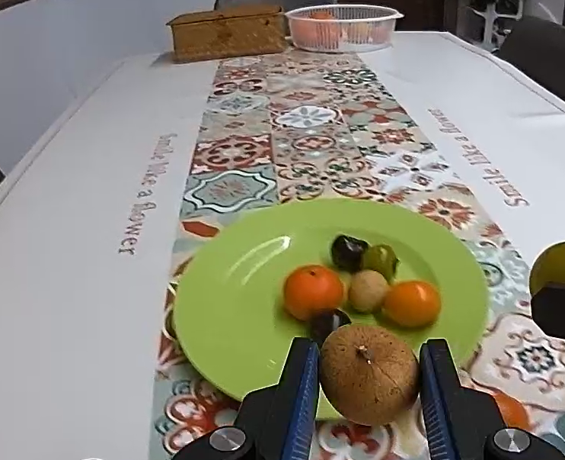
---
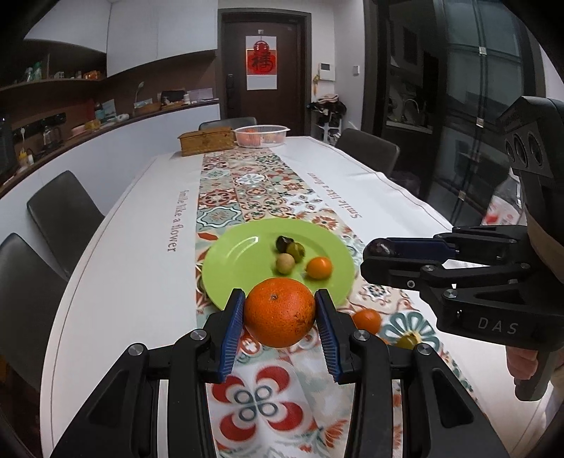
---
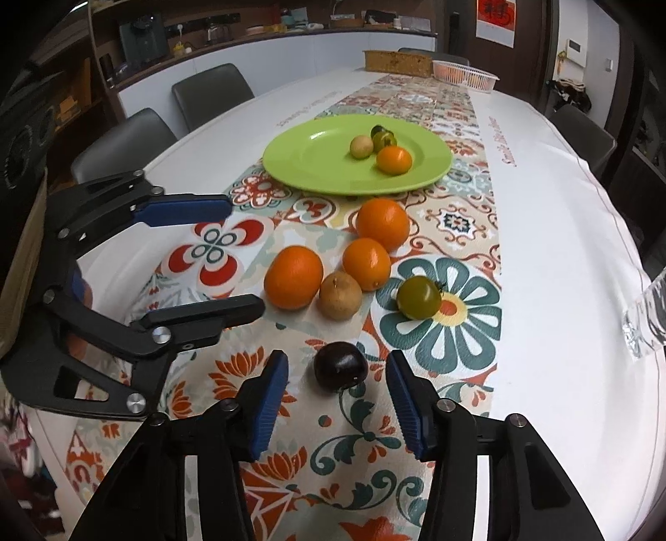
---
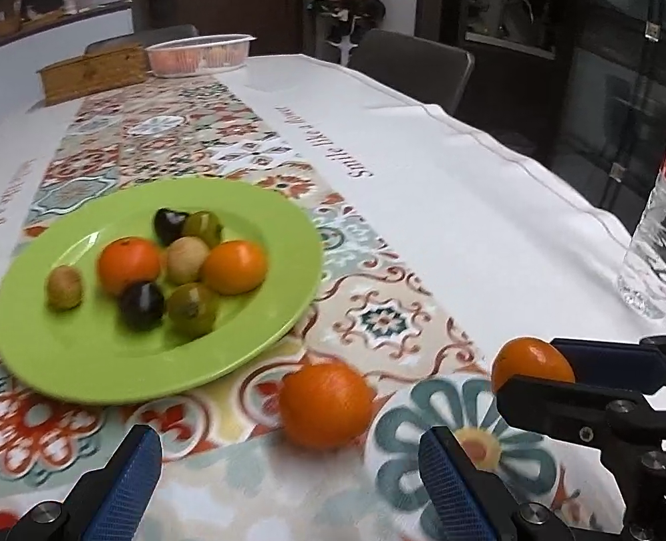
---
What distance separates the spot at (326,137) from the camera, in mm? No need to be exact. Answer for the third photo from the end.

2025 mm

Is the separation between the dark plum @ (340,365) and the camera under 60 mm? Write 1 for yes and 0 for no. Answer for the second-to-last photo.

0

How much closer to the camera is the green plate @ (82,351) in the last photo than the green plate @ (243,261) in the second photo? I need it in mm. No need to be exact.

141 mm

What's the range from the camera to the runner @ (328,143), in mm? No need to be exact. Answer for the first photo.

567 mm

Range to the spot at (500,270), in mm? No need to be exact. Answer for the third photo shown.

177 mm

